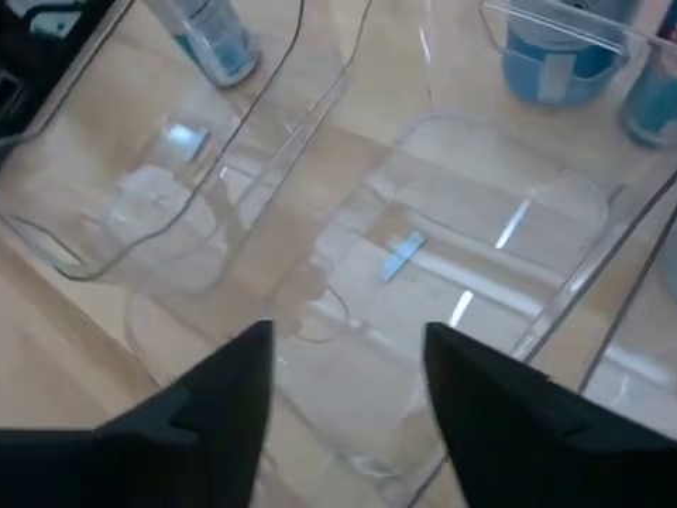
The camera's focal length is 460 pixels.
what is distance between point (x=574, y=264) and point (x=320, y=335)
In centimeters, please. 16.2
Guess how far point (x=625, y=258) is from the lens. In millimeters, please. 271
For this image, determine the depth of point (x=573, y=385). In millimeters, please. 259
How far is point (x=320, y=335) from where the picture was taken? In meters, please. 0.309
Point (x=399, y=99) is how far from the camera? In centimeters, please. 34.8
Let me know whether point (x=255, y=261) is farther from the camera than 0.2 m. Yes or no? yes
